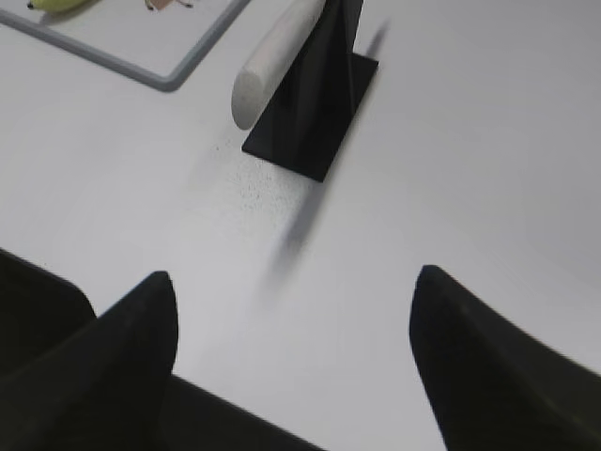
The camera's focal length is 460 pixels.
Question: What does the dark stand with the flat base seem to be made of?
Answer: Black-painted metal or plastic.

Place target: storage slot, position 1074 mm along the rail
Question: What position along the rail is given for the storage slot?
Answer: 1074 mm

Question: Give the along-axis distance from the fingertip plane to the point at pixel (273, 66). Use m.
Answer: ~0.17m.

Question: Self-check: in my camera frame, up or down to aim at the point at pixel (273, 66)?
Answer: Up.

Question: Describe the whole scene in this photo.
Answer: A mostly bare, pale tabletop fills the view, with a black stand near the top holding a white, rounded bar. Part of a grey-rimmed tray with a yellow-green item in it shows at the upper left. Two dark, blurry gripper fingers reach in from the bottom edge.

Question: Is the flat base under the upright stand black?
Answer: Yes, it is black.

